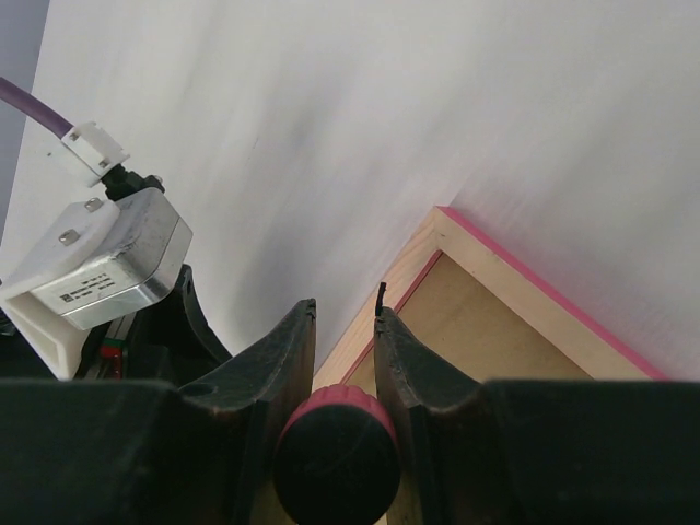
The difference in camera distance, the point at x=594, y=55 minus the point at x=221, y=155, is -0.132 m.
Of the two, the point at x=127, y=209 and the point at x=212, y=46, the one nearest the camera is the point at x=127, y=209.
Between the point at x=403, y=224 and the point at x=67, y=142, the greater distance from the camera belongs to the point at x=403, y=224.
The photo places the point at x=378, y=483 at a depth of 0.074 m.
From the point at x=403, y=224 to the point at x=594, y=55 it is 0.110 m.
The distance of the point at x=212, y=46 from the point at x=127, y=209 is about 0.204 m.
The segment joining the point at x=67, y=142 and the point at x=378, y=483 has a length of 0.158 m.
